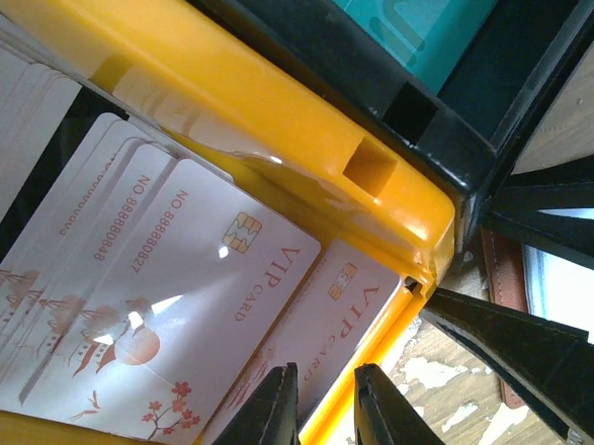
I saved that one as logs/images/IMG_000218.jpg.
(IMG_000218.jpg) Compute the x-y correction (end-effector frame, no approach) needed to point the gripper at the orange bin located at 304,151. The move is 3 mm left and 59 mm up.
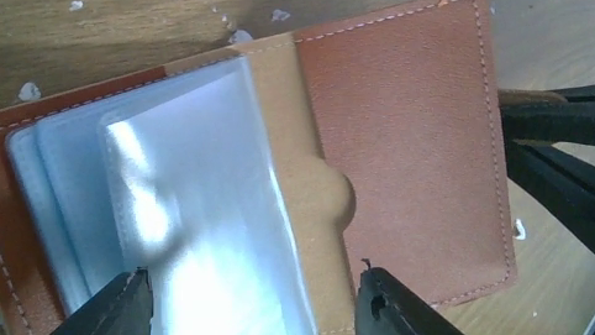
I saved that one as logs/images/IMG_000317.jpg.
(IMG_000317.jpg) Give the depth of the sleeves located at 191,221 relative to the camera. 114 mm.
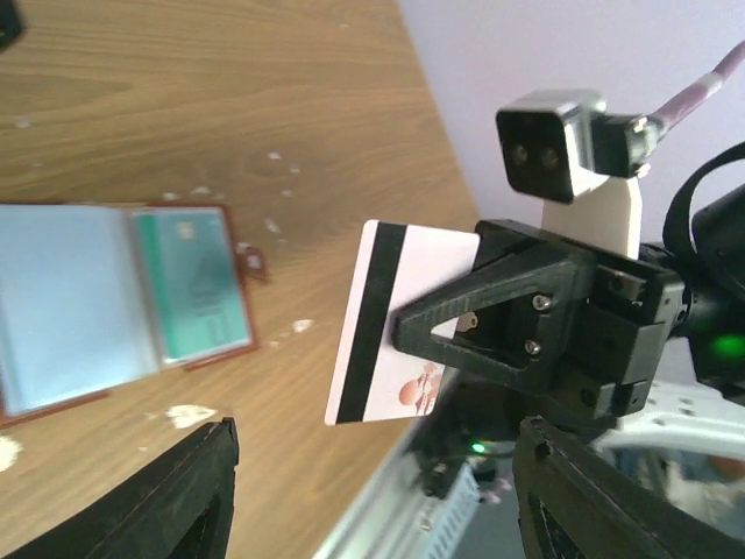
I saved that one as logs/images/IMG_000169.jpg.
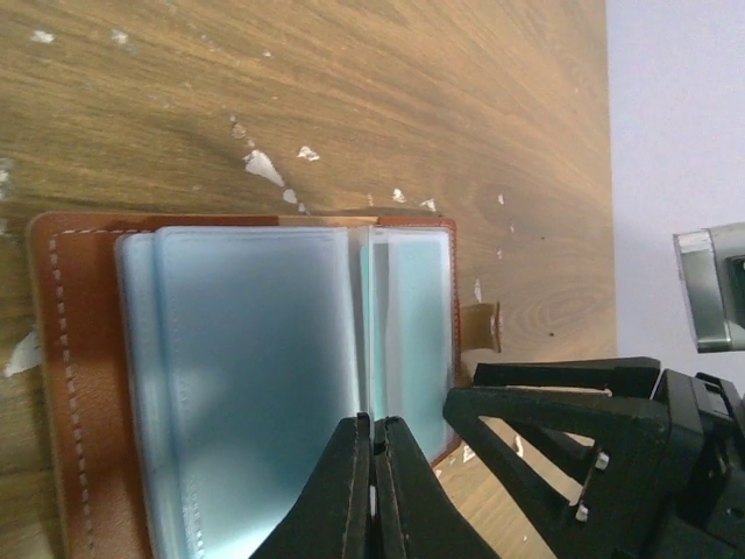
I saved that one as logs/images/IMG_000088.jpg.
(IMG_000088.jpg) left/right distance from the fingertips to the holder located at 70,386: 58 mm left, more or less.
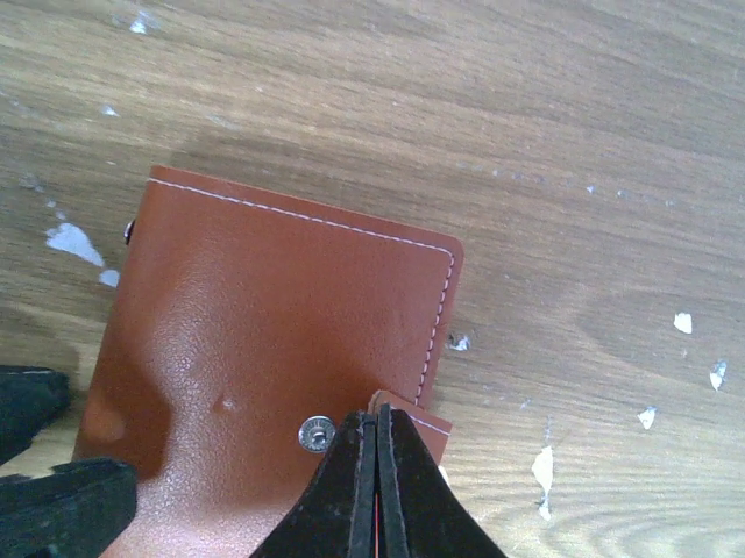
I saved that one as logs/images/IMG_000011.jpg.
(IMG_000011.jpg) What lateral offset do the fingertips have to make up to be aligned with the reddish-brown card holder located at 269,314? 22 mm left, more or less.
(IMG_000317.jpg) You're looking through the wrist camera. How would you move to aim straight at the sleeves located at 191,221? The offset is 14 mm left and 3 mm up.
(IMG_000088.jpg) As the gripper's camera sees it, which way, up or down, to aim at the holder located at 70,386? Direction: up.
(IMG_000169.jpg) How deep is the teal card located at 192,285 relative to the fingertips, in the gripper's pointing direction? It's 180 mm.
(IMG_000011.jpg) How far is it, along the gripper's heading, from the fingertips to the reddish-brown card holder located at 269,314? Close to 10 mm.
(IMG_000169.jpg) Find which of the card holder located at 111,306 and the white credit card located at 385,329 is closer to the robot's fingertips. Should be the white credit card.
